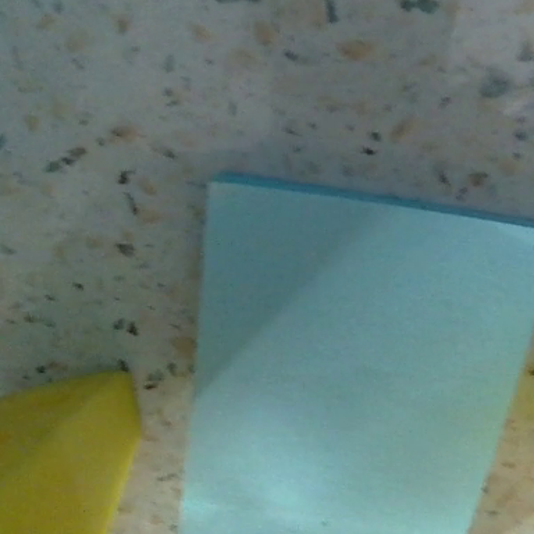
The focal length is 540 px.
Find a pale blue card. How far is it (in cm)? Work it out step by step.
Location: (369, 323)
Edges: (197, 356), (515, 383)
Apparent size = sqrt((515 - 197)^2 + (383 - 356)^2) = 319 px
Physical size: about 5.2 cm
Depth = focal length * physical size / apparent size = 540 * 5.2 / 319 = 8.8 cm
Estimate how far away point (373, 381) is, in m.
0.09
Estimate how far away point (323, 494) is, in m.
0.10
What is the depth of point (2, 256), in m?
0.08
